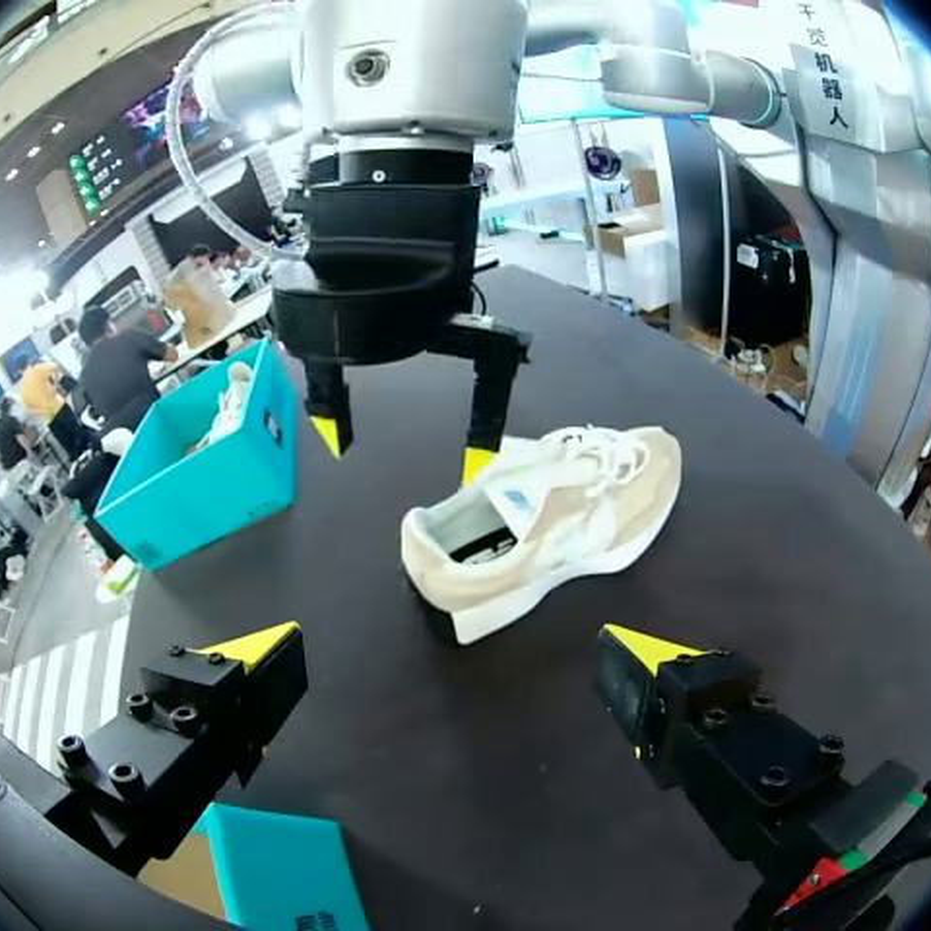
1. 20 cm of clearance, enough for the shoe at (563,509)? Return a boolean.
True
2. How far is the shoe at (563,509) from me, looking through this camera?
29.1 cm.
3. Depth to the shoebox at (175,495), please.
46.4 cm.
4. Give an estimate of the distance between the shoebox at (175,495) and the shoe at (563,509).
48.7 cm.
